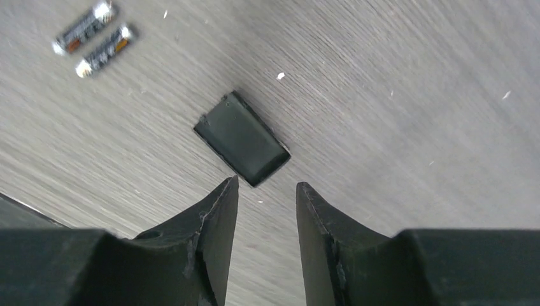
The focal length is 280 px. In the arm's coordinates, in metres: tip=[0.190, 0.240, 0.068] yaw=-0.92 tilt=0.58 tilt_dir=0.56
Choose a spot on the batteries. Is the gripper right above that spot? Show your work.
Batteries: pixel (103, 51)
Going straight down, the gripper lands at: (262, 153)
Error right in the picture ≈ -0.099 m
Error up in the picture ≈ 0.070 m
Picture right, in the arm's axes = (cos(yaw), sin(yaw)) = (cos(-0.92), sin(-0.92)) = (0.606, -0.796)
Picture up, in the arm's axes = (-sin(yaw), cos(yaw)) = (0.796, 0.606)
Move = error right × picture right + error up × picture up = -0.099 × (0.606, -0.796) + 0.070 × (0.796, 0.606) = (-0.004, 0.121) m
Goal = tip + move = (0.190, 0.240) + (-0.004, 0.121) = (0.186, 0.361) m
Distance to move = √((-0.004)² + 0.121²) = 0.121 m
Lined up (within 0.02 m)? 0.121 ≥ 0.02, so no
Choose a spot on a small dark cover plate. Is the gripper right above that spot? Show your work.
Small dark cover plate: pixel (242, 138)
Going straight down, the gripper lands at: (262, 153)
Error right in the picture ≈ -0.015 m
Error up in the picture ≈ 0.012 m
Picture right, in the arm's axes = (cos(yaw), sin(yaw)) = (cos(-0.92), sin(-0.92)) = (0.606, -0.796)
Picture up, in the arm's axes = (-sin(yaw), cos(yaw)) = (0.796, 0.606)
Move = error right × picture right + error up × picture up = -0.015 × (0.606, -0.796) + 0.012 × (0.796, 0.606) = (0.000, 0.019) m
Goal = tip + move = (0.190, 0.240) + (0.000, 0.019) = (0.190, 0.259) m
Distance to move = √(0.000² + 0.019²) = 0.019 m
Lined up (within 0.02 m)? 0.019 < 0.02, so yes
